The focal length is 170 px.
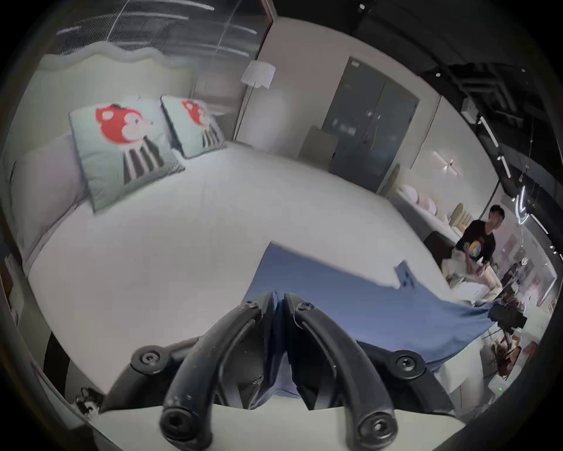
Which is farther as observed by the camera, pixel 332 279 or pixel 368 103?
pixel 368 103

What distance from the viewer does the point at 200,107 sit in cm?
77.8

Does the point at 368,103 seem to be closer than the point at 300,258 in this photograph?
No

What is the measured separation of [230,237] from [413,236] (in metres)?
1.07

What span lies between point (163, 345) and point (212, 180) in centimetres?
57.4

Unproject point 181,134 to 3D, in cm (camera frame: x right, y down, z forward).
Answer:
(-51.8, -46.9, 67.6)

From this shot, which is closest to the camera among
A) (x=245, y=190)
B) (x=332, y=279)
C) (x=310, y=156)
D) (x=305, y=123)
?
(x=332, y=279)

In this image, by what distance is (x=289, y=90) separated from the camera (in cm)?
207.4

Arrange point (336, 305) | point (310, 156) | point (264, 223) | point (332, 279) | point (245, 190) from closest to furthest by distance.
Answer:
point (336, 305)
point (332, 279)
point (264, 223)
point (245, 190)
point (310, 156)

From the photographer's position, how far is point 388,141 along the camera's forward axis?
7.542ft

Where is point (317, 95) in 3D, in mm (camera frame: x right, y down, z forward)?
(565, -2047, 2071)

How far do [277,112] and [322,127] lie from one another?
2.565 ft

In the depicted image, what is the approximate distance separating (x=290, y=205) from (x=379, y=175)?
284.5 cm

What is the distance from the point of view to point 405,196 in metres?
2.26

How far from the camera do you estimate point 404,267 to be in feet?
1.76

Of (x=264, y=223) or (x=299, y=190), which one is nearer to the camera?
(x=264, y=223)

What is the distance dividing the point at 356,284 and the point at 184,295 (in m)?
0.40

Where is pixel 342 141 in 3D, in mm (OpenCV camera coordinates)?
(1009, -1410, 2454)

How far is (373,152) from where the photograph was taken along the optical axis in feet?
8.11

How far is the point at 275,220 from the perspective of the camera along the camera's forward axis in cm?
52.1

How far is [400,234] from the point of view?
2.607 ft

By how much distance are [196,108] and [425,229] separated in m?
2.57

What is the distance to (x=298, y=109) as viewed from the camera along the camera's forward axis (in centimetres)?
223.9
